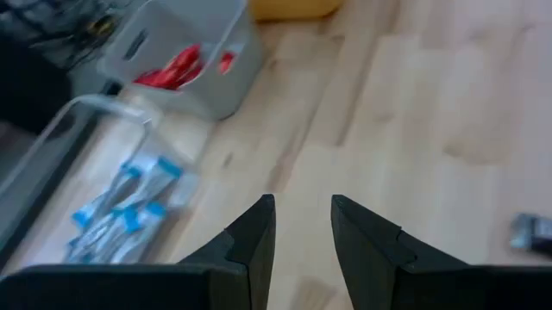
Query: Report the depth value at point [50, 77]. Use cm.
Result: roughly 221.1 cm
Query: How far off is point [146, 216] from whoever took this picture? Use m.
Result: roughly 0.318 m
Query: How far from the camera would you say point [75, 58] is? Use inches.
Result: roughly 100.6 in
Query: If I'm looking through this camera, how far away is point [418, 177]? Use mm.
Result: roughly 249 mm
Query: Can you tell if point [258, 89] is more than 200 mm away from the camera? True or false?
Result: true
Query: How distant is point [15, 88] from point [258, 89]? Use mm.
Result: roughly 2348 mm
